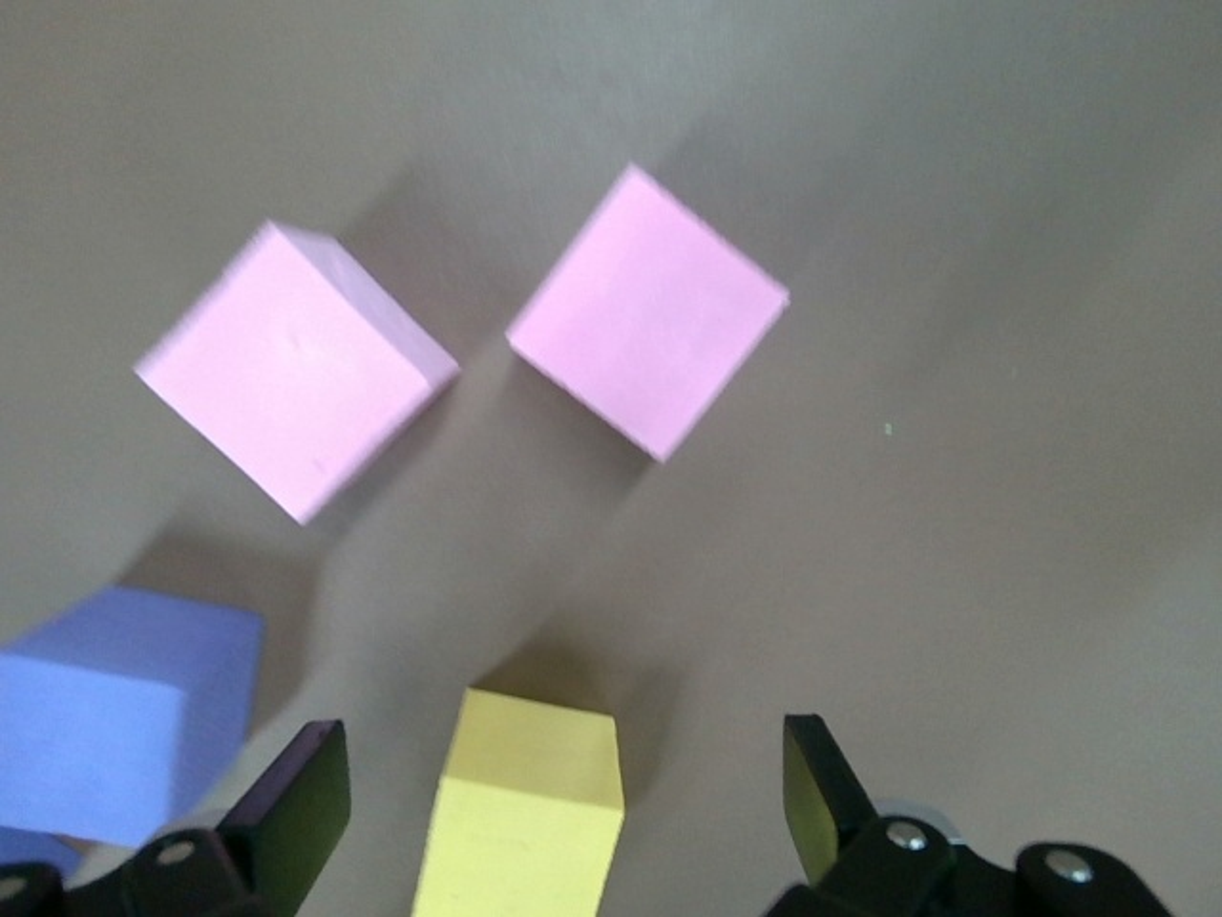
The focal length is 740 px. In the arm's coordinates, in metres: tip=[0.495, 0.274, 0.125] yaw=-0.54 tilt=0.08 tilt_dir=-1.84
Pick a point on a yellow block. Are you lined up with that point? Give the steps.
Yellow block: pixel (526, 812)
Going straight down, the gripper lands at: (577, 549)
Offset right in the image ~ -0.018 m
Offset up in the image ~ -0.070 m
Image right, in the arm's axes = (cos(yaw), sin(yaw)) = (cos(-0.54), sin(-0.54)) = (0.858, -0.514)
Image up, in the arm's axes = (-sin(yaw), cos(yaw)) = (0.514, 0.858)
Move = offset right * image right + offset up * image up = -0.018 * (0.858, -0.514) + (-0.070) * (0.514, 0.858) = (-0.051, -0.051) m
Target = tip + move = (0.495, 0.274) + (-0.051, -0.051) = (0.444, 0.223) m
Distance to move = sqrt((-0.051)**2 + (-0.051)**2) = 0.072 m
Lined up (within 0.02 m)? 0.072 >= 0.02, so no
